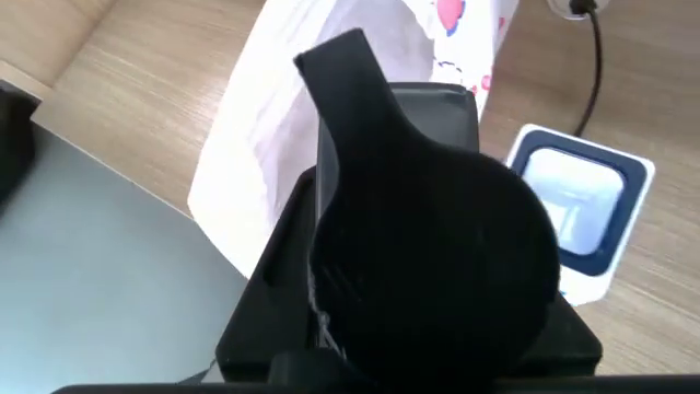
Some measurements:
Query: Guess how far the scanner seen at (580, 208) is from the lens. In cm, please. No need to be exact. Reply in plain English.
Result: It's 26 cm away.
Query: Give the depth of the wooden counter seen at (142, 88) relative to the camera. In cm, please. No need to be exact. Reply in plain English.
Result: I'd estimate 49 cm.
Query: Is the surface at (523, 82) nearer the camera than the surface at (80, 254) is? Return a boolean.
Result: true
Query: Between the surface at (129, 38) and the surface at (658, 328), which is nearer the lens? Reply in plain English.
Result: The nearer one is the surface at (658, 328).
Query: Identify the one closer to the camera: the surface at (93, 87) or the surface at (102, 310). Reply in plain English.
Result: The surface at (93, 87), I think.
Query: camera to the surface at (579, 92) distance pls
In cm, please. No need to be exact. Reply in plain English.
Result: Roughly 36 cm.
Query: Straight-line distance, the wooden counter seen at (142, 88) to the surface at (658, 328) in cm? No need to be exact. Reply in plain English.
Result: That's roughly 62 cm.
